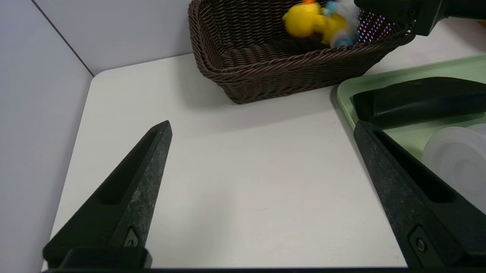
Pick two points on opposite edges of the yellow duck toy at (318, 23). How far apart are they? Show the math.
True size ≈ 10.0 cm
Edges: (283, 21), (348, 25)
Apparent size = √((348 − 283)² + (25 − 21)²) = 65 px
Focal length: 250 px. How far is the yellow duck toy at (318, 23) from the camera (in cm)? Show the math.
Depth = focal length × true size ÷ apparent size = 250 × 10.0 ÷ 65 = 38.5 cm
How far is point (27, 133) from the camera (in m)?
0.32
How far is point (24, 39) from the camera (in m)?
0.34
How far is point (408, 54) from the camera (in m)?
0.43
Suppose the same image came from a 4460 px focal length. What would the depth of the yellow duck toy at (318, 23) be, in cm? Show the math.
Depth = focal length × true size ÷ apparent size = 4460 × 10.0 ÷ 65 = 686.2 cm
